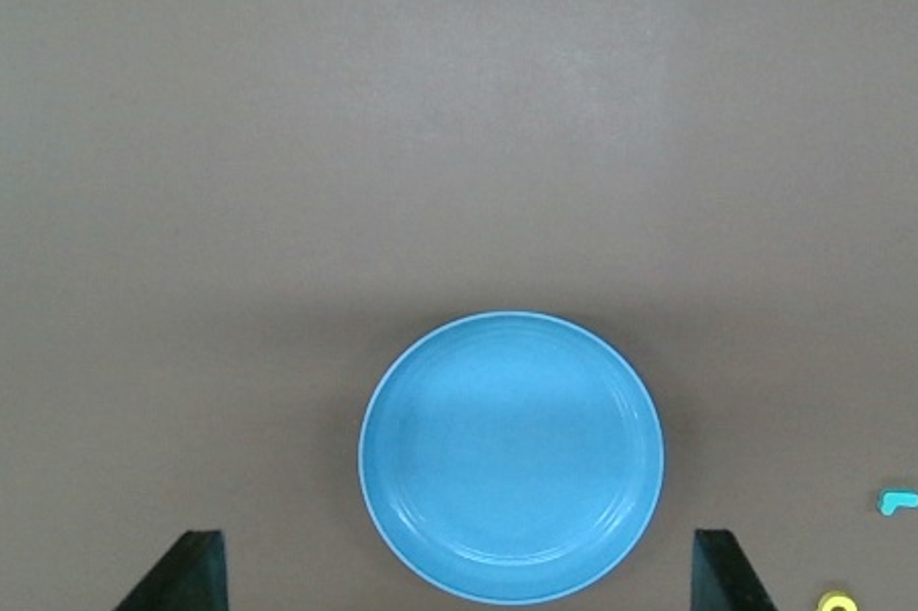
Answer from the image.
1. Find the depth of the blue plate located at (x=511, y=438). No need to be exact.
approx. 21 in
